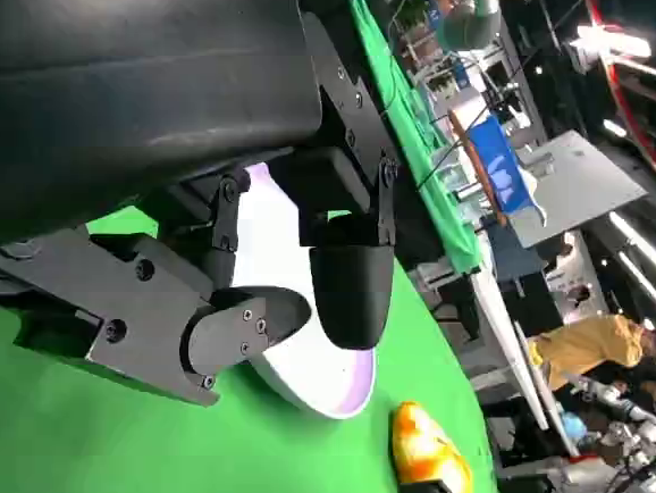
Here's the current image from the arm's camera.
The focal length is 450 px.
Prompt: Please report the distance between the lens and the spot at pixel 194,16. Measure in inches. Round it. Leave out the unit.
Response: 3

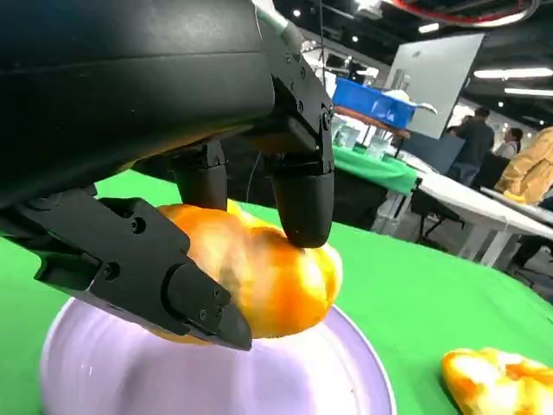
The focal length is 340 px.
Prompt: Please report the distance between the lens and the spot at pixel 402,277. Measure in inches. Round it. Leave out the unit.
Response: 18

